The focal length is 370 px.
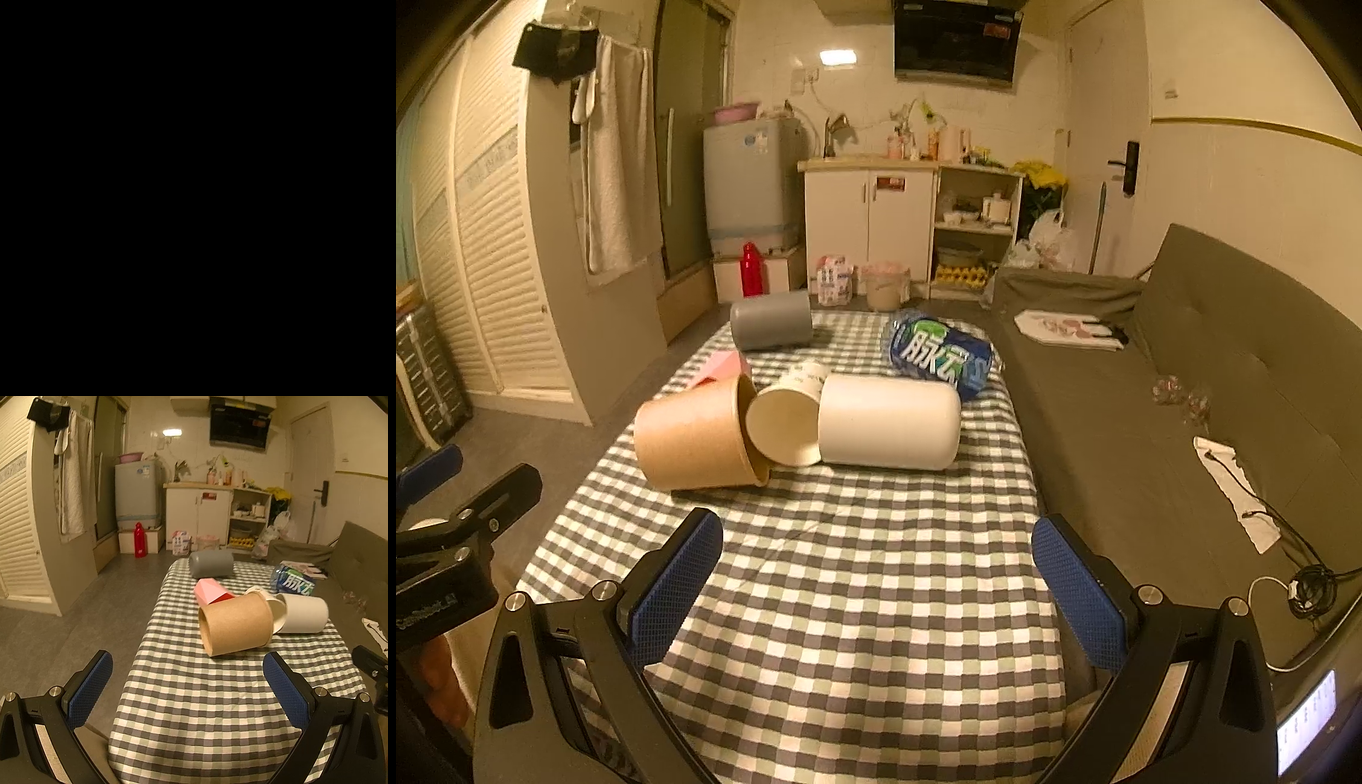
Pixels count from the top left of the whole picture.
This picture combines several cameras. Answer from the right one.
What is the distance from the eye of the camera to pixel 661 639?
62 mm

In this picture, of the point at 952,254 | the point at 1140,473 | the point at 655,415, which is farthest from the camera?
the point at 952,254

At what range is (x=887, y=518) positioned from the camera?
0.833 feet

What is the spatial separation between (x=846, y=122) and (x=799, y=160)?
1.244ft

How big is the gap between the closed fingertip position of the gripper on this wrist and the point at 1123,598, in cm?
8.7

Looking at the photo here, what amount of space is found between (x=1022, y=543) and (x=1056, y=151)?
244.1cm

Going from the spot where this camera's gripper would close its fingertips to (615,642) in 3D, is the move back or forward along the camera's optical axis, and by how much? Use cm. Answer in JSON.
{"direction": "back", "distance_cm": 8.3}

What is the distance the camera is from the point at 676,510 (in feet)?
0.810

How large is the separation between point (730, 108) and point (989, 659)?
2.311m

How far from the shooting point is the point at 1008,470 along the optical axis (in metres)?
0.292

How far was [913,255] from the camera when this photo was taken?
1.900 metres

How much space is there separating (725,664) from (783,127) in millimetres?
2116

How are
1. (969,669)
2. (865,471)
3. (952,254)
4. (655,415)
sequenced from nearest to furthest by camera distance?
(969,669) < (655,415) < (865,471) < (952,254)

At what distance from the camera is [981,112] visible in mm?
1672

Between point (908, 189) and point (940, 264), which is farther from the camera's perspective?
point (940, 264)

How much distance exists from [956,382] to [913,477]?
4.11 inches

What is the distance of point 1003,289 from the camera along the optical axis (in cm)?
109.9

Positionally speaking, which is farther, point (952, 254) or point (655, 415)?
point (952, 254)

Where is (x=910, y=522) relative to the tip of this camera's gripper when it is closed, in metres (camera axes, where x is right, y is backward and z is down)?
(0.020, -0.121, 0.045)

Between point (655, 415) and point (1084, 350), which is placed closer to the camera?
point (655, 415)

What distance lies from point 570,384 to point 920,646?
1353 millimetres

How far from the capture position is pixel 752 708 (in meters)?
0.138

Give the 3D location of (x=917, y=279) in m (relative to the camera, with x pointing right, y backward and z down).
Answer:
(0.211, -1.975, -0.696)

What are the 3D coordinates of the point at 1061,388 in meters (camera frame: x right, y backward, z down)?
(0.410, -0.763, -0.036)

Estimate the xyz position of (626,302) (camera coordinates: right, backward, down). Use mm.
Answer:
(-1005, -1190, -408)

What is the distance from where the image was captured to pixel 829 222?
1824mm

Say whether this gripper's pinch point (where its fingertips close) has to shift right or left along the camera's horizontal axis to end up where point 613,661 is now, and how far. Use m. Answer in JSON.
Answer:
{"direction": "left", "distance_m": 0.048}
